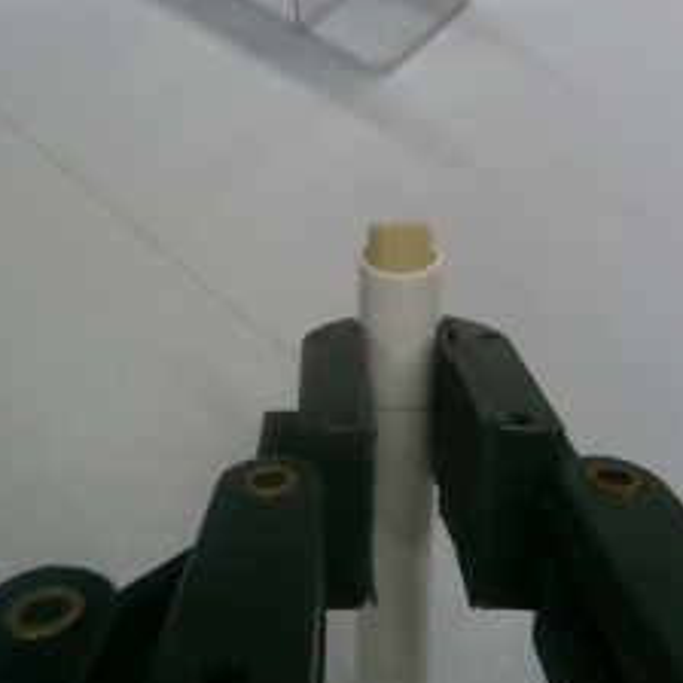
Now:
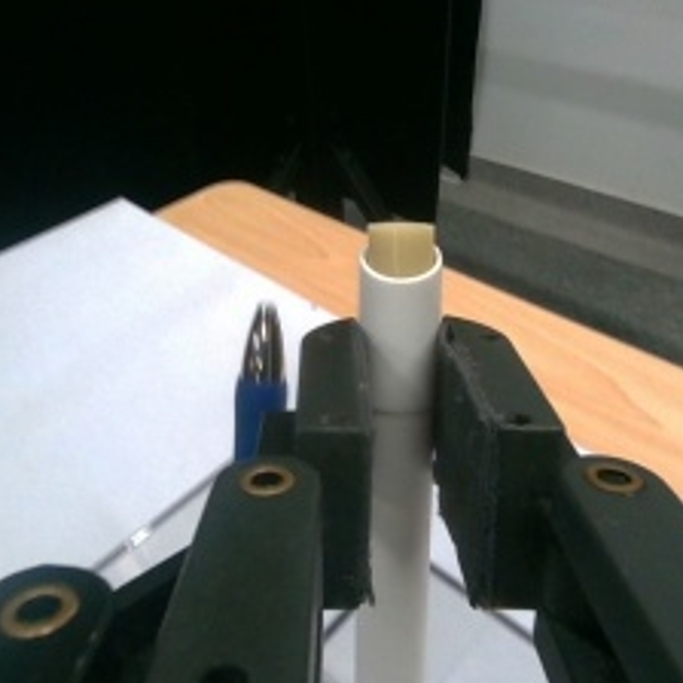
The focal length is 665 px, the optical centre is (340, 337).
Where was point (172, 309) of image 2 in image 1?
out of view
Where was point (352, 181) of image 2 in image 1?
out of view
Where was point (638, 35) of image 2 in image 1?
out of view
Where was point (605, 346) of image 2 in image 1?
out of view
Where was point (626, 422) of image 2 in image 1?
out of view
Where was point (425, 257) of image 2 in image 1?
moved
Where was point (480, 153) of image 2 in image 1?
out of view
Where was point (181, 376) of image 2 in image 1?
out of view
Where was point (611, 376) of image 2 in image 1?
out of view
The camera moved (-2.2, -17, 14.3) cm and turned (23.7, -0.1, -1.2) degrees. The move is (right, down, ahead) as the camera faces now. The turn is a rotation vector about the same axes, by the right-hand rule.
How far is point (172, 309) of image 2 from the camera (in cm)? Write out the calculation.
In image 1: out of view, so can't triangulate
Estimated depth: about 37.7 cm
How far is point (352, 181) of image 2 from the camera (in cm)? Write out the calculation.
In image 1: out of view, so can't triangulate
Estimated depth: about 135.9 cm
